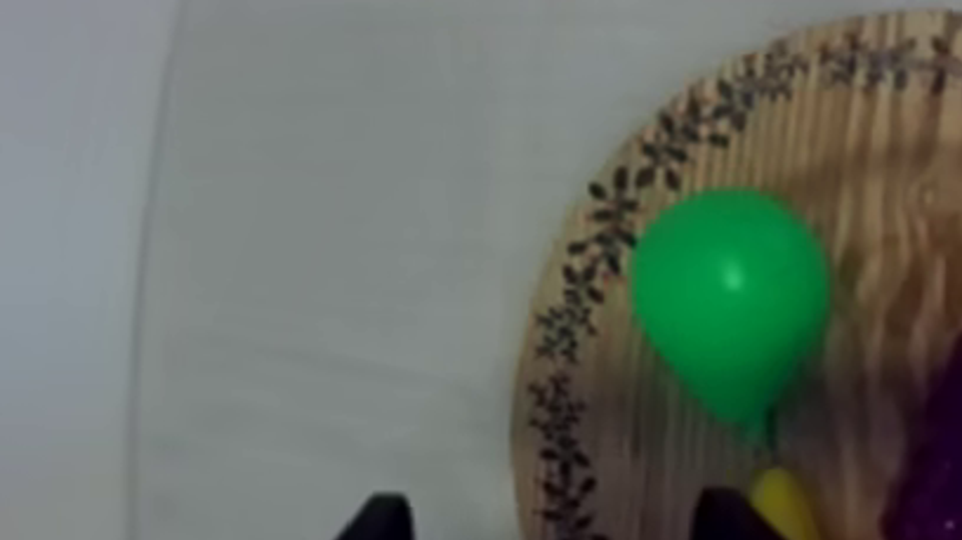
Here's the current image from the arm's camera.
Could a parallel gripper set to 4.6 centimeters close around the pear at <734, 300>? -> No
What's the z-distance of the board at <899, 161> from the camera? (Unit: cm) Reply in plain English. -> The camera sees the board at <899, 161> at a depth of 33.3 centimeters.
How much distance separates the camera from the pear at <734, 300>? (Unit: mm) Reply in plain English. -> The distance from the camera to the pear at <734, 300> is 305 millimeters.
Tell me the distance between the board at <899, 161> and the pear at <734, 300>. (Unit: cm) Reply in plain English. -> The actual distance between the board at <899, 161> and the pear at <734, 300> is close to 9.9 centimeters.
